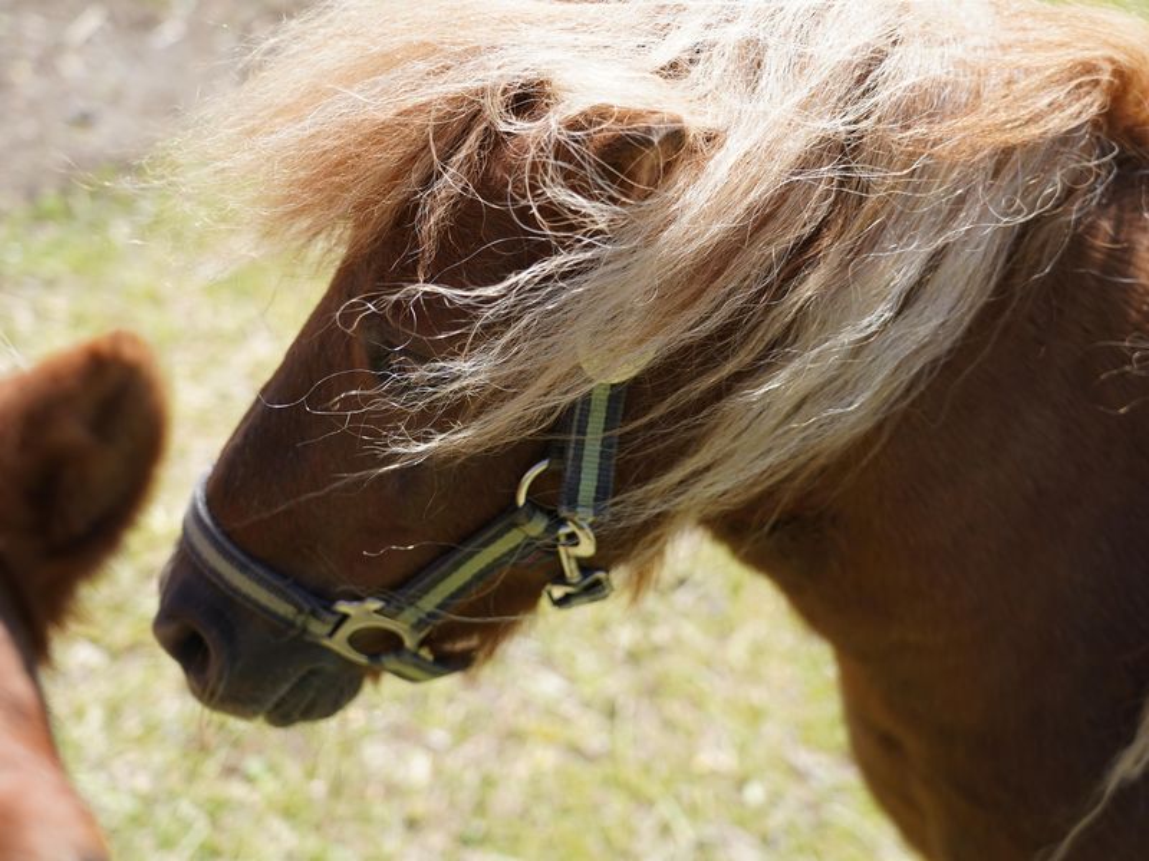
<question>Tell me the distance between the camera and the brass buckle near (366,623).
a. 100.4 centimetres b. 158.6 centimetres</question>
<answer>a.</answer>
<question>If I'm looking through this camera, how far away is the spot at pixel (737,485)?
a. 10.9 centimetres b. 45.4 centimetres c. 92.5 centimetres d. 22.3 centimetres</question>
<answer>c.</answer>
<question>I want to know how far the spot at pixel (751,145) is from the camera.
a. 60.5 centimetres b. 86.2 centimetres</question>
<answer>b.</answer>
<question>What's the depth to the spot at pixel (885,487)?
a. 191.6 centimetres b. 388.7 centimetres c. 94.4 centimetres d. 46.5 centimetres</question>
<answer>c.</answer>
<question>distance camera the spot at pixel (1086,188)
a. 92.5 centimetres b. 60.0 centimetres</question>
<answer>a.</answer>
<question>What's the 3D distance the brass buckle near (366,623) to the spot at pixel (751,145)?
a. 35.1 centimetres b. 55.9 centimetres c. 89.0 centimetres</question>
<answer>a.</answer>
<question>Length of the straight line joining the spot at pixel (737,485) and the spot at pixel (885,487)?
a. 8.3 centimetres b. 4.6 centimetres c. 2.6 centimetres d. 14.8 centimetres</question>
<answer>a.</answer>
